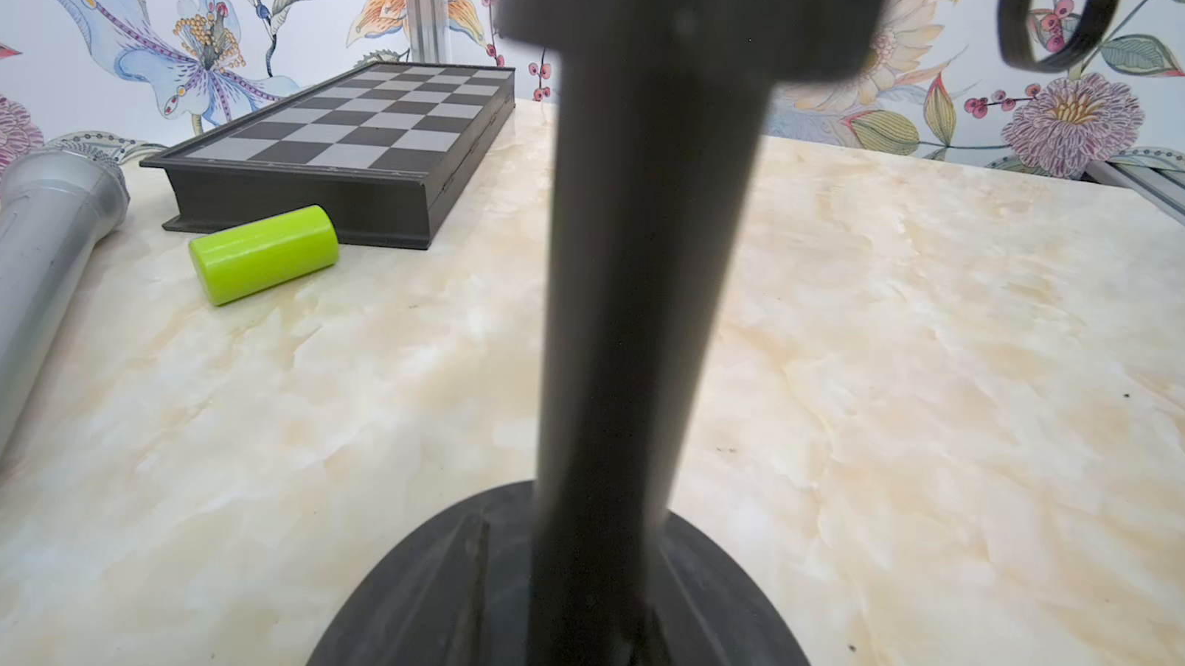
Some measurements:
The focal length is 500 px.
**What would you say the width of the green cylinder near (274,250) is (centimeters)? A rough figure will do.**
3

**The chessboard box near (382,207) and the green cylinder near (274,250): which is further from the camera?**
chessboard box

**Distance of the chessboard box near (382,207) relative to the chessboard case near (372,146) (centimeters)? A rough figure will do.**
6

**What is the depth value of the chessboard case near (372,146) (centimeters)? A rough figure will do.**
31

